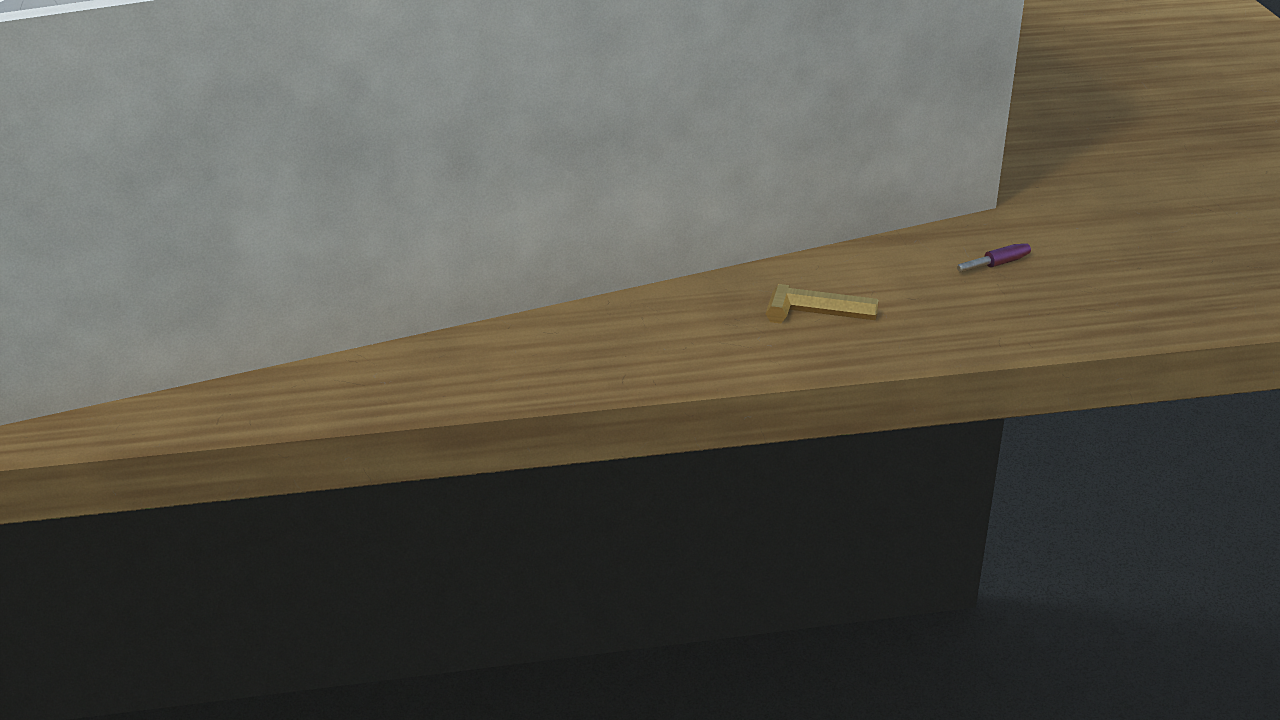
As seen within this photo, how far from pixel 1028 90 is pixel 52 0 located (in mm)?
539

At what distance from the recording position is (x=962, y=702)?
165.3 cm

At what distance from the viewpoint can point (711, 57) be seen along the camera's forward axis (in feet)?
2.40

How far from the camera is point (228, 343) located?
2.322 ft

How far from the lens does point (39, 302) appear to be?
664 mm

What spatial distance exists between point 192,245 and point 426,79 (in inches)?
4.60

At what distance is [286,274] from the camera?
2.303ft

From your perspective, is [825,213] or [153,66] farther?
[825,213]

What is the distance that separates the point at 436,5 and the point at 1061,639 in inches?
49.58

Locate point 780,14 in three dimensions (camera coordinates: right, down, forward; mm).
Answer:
(62, -152, 734)

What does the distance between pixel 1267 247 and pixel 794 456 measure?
0.83 meters

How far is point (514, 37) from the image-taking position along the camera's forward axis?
27.09 inches

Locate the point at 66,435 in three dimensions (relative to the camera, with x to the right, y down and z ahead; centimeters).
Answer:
(-23.4, 3.1, 67.9)

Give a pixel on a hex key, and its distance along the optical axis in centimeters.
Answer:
(818, 304), 75.6 centimeters

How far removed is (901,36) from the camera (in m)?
0.77

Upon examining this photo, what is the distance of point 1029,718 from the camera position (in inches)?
64.38

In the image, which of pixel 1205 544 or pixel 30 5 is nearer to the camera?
pixel 30 5

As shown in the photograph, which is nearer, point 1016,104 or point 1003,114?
point 1003,114
